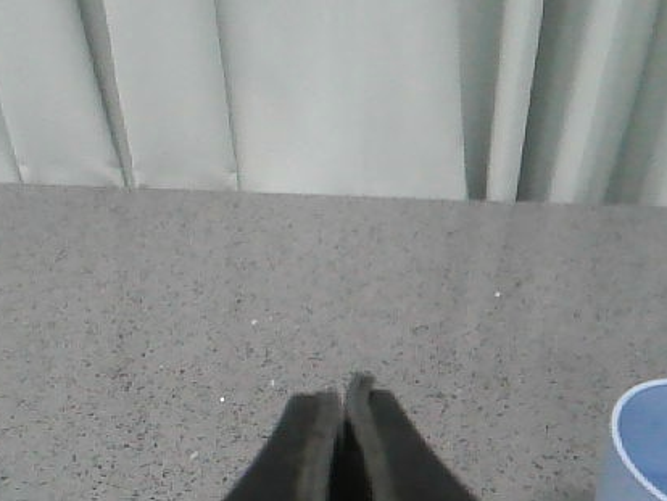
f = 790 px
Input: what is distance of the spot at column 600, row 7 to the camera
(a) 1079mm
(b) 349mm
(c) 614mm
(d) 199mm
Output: c
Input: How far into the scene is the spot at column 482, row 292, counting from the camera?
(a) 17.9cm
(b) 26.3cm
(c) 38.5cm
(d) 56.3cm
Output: d
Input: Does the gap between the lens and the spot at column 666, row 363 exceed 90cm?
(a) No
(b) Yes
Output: a
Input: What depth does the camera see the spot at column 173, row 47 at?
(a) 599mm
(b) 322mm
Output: a
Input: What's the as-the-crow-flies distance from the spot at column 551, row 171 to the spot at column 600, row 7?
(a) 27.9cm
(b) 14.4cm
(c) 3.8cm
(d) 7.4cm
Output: b
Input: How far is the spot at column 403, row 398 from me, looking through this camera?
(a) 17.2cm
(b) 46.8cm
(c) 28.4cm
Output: b
